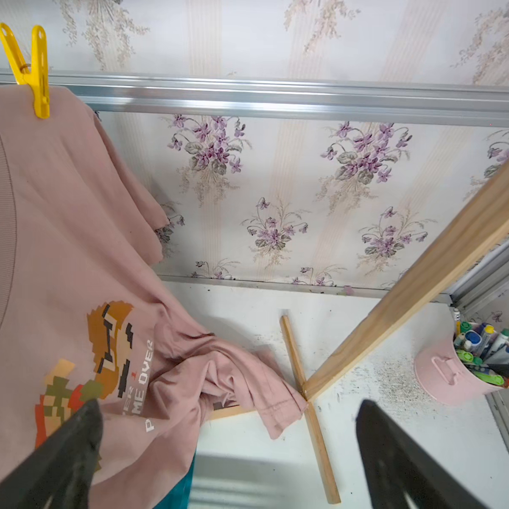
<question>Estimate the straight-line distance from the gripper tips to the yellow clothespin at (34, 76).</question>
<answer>24.1 centimeters</answer>
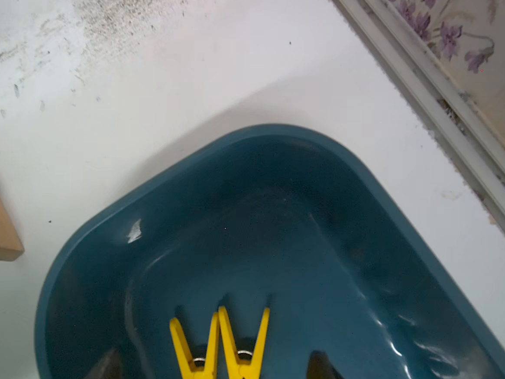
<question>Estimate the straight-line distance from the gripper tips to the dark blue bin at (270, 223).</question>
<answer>10.6 centimeters</answer>
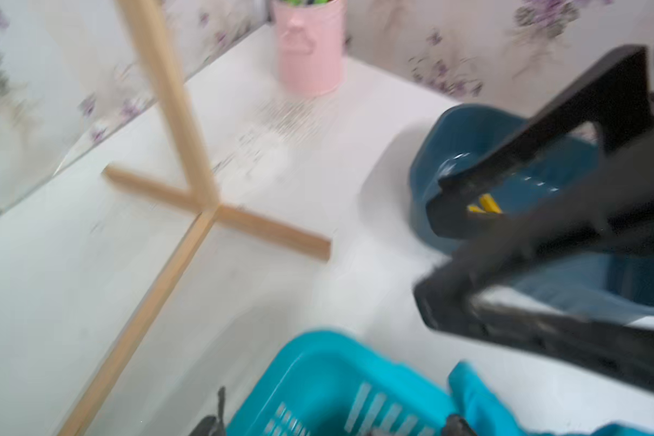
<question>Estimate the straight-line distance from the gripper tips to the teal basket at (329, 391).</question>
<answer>15.5 centimeters</answer>
